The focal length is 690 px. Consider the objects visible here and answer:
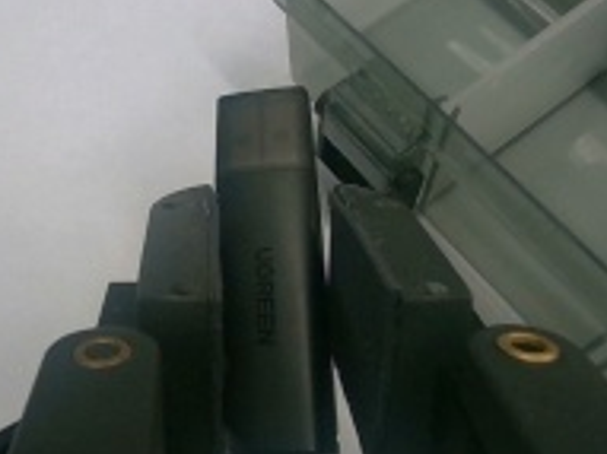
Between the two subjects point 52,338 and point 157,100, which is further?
point 157,100

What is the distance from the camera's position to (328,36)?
13.9 cm

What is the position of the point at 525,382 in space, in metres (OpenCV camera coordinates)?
(0.022, 0.016, 0.071)

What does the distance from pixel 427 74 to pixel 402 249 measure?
0.099 m

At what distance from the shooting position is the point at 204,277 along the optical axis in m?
0.082

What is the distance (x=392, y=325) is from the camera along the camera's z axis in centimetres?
7.8

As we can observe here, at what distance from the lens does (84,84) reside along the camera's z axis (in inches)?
7.04

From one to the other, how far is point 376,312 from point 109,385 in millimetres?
32

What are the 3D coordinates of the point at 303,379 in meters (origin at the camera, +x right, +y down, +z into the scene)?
(0.000, 0.021, 0.093)

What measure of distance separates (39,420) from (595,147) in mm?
147

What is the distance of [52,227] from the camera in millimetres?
162

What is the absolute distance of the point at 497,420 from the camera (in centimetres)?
6.7

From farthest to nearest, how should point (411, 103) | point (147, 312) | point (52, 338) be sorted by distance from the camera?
point (52, 338) > point (411, 103) > point (147, 312)

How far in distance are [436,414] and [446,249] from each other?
7.9 cm

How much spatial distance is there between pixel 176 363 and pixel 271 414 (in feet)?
0.062

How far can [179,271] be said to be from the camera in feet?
0.274

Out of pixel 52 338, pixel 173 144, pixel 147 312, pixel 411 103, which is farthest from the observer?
pixel 173 144

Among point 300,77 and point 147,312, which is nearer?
point 147,312

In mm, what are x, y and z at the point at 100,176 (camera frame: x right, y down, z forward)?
(-51, -13, 168)

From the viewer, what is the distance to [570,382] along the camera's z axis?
0.071m

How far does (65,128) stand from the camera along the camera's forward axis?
0.570 ft

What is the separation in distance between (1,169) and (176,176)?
0.046 metres

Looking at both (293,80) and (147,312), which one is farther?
(293,80)
